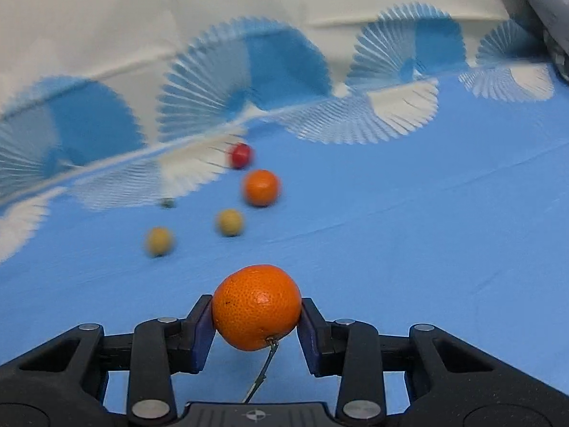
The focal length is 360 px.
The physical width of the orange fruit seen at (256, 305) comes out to 0.033 m.
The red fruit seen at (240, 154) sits 0.425 m from the camera.
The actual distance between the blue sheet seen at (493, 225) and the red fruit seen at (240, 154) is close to 0.292 m.
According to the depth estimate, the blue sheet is 0.284 m from the camera.
